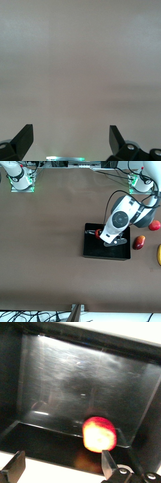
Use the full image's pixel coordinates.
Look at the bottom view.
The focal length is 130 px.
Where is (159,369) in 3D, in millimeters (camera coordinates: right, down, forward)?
(164, -69, 280)

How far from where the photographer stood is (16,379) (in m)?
0.277

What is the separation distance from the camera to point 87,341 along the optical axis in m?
0.259

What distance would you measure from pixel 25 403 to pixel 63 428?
0.113 metres

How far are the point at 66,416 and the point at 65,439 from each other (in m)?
0.055

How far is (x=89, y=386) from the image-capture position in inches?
11.52

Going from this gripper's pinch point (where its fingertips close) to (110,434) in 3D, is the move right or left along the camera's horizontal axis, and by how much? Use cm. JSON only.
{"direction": "right", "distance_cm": 8.1}

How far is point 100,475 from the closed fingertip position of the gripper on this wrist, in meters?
0.127

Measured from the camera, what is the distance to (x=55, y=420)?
0.322m

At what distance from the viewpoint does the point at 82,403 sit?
1.004 feet

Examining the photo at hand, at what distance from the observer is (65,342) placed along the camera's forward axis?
26.4 centimetres

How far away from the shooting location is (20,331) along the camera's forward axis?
0.817 ft

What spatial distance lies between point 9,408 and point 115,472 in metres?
0.256

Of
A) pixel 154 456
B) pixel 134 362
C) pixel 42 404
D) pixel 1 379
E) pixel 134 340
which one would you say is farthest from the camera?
pixel 42 404

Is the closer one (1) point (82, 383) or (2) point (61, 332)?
(2) point (61, 332)

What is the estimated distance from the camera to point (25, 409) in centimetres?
31.3

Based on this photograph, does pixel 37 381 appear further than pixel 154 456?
Yes

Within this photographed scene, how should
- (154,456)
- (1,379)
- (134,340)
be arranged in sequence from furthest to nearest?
(154,456), (1,379), (134,340)

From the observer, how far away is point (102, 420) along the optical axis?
28.8 cm

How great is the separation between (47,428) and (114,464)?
0.241 meters

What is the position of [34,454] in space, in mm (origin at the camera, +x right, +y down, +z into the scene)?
(-91, 102, 251)

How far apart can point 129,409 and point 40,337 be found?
9.84 inches

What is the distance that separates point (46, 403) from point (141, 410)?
224 mm

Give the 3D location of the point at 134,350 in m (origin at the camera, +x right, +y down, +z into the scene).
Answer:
(0.098, -0.095, 0.243)

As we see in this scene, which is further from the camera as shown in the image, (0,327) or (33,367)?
(33,367)

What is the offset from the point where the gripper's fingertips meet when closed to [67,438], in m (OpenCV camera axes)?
(-0.011, 0.024, 0.156)

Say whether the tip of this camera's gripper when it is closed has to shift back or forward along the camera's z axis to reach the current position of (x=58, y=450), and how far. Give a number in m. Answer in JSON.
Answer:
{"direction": "forward", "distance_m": 0.112}
